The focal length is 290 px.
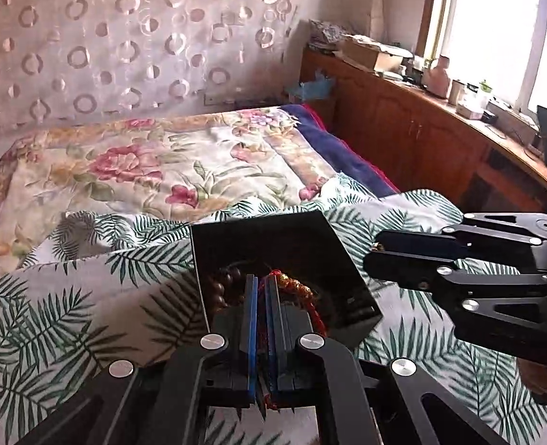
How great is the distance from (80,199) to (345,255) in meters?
0.816

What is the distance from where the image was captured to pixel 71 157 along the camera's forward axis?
0.904m

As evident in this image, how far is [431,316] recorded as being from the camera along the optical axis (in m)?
0.274

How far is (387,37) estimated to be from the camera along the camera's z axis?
1720 mm

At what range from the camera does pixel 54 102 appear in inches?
54.97

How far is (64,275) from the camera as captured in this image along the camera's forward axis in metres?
0.251

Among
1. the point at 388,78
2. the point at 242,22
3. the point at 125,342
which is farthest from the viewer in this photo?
the point at 242,22

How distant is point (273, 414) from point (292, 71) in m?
2.282

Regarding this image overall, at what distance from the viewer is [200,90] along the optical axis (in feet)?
6.156

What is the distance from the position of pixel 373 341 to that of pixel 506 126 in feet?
5.312

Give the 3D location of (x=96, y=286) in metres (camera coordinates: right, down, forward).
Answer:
(-0.177, 0.066, 0.252)

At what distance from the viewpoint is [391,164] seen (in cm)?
158.1

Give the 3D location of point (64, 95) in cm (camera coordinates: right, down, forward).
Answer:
(-134.6, -81.0, 140.8)

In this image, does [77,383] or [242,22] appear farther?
[242,22]

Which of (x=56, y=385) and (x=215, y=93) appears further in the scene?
(x=215, y=93)

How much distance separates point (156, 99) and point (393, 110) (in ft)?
5.002

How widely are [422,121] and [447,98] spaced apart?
0.982 ft

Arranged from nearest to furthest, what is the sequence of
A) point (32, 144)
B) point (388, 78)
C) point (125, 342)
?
point (125, 342), point (32, 144), point (388, 78)

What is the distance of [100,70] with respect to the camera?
1.438 meters

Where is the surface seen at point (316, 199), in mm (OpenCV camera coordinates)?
(128, -66, 857)

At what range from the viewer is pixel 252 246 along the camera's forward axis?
28.3 centimetres

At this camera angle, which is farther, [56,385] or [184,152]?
[184,152]

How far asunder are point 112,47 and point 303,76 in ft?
4.651
